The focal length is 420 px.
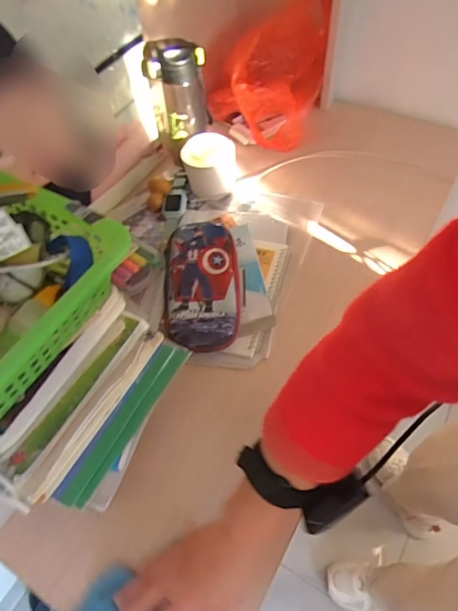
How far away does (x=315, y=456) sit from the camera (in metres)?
0.320

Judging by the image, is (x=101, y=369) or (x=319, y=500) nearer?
(x=319, y=500)

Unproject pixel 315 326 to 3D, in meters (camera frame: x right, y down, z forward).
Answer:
(0.121, 0.029, 0.591)

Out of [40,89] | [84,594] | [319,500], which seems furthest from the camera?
[40,89]

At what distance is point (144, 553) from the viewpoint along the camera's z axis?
0.463 meters

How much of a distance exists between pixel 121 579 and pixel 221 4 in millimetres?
1155

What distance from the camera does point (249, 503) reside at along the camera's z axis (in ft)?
1.319

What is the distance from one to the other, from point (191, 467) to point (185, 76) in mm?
610

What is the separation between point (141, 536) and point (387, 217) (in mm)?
622

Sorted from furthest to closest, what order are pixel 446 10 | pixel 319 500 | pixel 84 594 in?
pixel 446 10, pixel 84 594, pixel 319 500

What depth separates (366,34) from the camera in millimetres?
725

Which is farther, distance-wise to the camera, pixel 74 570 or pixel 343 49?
pixel 343 49

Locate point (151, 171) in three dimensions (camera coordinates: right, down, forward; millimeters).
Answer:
(-150, -260, 818)

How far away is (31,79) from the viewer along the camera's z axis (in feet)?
1.823

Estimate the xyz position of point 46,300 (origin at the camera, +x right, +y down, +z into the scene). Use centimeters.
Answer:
(-16.4, -0.4, 38.0)

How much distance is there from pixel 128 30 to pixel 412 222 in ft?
1.822

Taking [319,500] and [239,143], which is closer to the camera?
[319,500]

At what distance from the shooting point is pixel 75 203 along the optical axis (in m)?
0.372

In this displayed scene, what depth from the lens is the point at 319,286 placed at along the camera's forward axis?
648 mm

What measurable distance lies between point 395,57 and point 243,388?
2.203ft

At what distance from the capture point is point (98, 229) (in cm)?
36.2

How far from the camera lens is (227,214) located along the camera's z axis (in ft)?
2.462

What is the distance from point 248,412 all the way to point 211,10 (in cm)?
98.2
